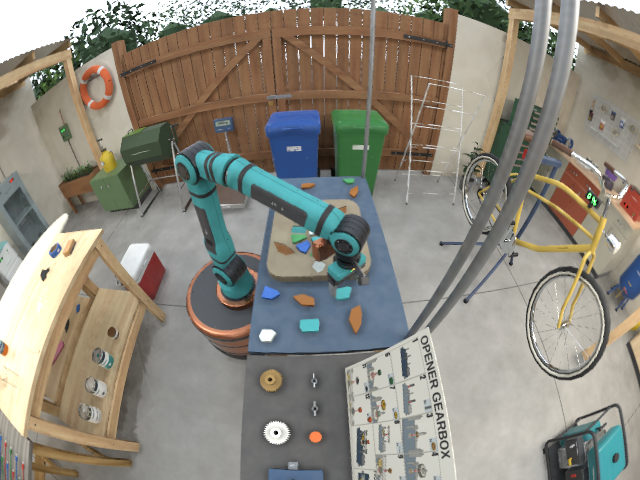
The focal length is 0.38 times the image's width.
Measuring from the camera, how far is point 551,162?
106.3 cm

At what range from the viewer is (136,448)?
843mm

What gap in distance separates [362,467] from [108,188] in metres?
3.579

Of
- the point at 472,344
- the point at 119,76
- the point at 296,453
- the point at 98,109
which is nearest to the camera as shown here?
the point at 296,453

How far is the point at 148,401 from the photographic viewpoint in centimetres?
112.8

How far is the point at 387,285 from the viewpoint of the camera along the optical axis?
0.824 meters

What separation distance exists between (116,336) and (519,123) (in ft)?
6.446

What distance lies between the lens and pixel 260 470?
0.417m

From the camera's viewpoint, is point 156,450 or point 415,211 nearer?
point 156,450

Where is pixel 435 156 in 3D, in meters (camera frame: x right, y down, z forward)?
(1.468, -1.061, 2.762)

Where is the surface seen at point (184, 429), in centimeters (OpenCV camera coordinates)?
(-84.5, 118.2, 104.2)

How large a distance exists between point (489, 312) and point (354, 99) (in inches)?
95.17

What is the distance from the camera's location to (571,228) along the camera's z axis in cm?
200.2

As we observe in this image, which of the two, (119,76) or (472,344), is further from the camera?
(119,76)

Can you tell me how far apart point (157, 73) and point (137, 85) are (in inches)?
12.90

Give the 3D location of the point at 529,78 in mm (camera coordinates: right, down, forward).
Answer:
(242, -187, 165)

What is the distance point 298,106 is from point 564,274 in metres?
2.705

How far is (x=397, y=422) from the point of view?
0.393m

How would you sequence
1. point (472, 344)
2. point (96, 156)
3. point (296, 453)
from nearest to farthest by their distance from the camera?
point (296, 453), point (472, 344), point (96, 156)

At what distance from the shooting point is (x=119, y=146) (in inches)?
93.18

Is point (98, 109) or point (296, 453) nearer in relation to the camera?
point (296, 453)

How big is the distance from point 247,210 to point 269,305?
1.887 metres

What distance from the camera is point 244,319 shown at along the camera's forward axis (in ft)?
3.840
